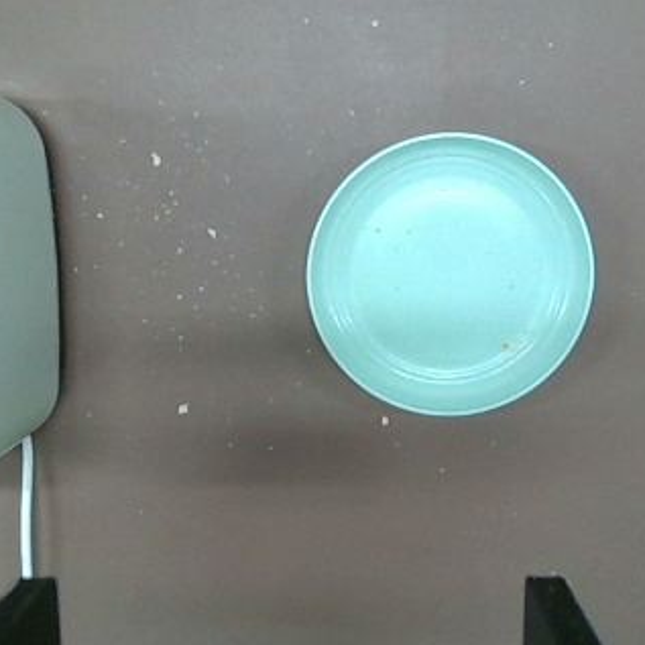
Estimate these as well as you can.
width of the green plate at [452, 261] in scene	0.20 m.
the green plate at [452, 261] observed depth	0.56 m.
